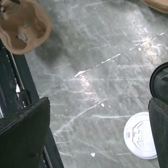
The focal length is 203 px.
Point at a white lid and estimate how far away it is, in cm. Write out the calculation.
Pixel: (139, 134)
Endpoints: (134, 115), (142, 158)
Apparent size = sqrt((142 - 134)^2 + (158 - 115)^2) = 44 px
True size: about 8.2 cm
Depth = focal length * true size / apparent size = 203 * 8.2 / 44 = 37.8 cm
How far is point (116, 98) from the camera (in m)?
0.430
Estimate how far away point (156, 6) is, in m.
0.381
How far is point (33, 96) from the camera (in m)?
0.476
